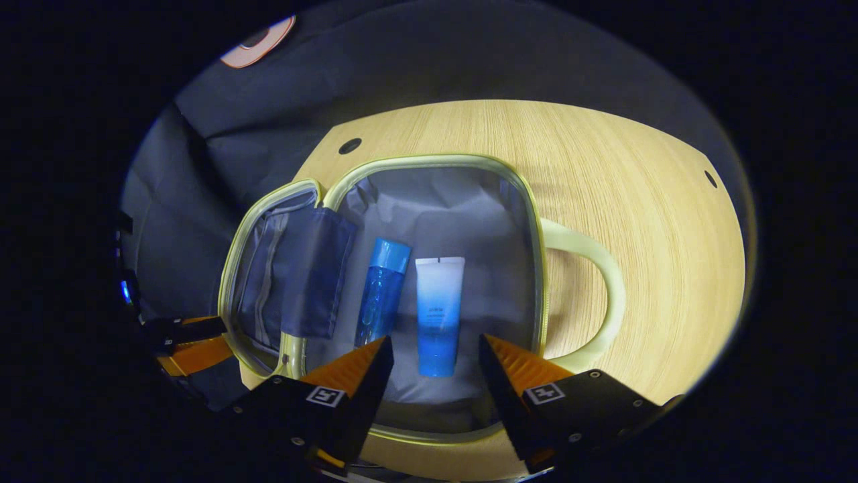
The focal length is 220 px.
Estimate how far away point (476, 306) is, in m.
0.192
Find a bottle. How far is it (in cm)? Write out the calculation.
Location: (381, 292)
Edges: (363, 291), (399, 299)
Size in pixels = √((399 - 363)² + (299 - 291)²) = 37 px
True size ≈ 3.7 cm
Distance = focal length · true size / size in pixels = 220 · 3.7 / 37 = 22.0 cm
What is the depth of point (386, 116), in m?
0.386
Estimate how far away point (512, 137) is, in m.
0.273
